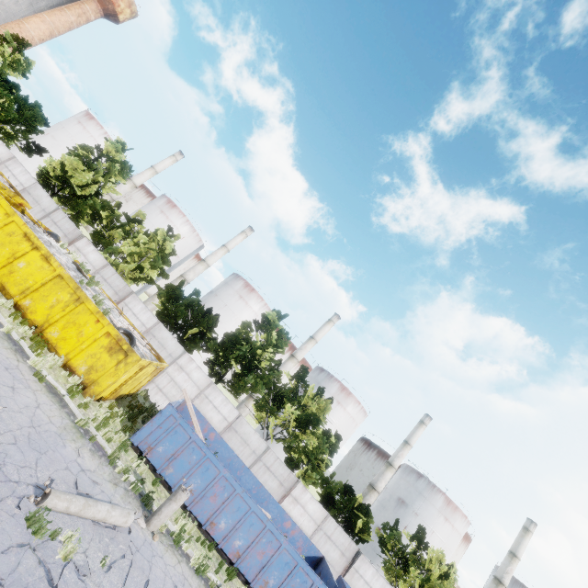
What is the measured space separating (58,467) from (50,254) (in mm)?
10113

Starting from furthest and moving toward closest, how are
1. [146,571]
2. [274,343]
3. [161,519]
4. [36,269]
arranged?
1. [274,343]
2. [36,269]
3. [161,519]
4. [146,571]

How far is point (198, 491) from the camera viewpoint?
41.6 feet

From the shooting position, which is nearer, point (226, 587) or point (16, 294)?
point (226, 587)

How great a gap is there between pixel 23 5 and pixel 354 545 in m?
133

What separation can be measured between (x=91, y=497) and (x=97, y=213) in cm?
2445

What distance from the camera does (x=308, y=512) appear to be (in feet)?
63.1

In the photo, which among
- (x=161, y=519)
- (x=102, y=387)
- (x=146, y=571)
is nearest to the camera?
(x=146, y=571)

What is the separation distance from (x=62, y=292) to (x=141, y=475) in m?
8.91

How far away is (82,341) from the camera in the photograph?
43.7ft

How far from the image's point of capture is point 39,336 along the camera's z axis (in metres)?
12.6

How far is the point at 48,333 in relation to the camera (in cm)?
1316

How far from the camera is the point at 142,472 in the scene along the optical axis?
11.8 metres

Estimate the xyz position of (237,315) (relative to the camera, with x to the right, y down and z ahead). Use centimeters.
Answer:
(-998, 381, 5191)

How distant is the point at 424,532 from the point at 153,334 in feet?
86.7

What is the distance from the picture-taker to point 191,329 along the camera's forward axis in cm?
2506

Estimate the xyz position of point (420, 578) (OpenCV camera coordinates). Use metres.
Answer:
(9.22, 20.76, 21.47)

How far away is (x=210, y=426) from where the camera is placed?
679 inches

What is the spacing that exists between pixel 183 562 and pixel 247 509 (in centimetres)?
333

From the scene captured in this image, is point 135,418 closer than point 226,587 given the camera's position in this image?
No

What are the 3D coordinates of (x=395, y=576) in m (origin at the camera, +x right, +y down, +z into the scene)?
(7.69, 21.41, 22.28)

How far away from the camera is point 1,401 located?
8.48 metres
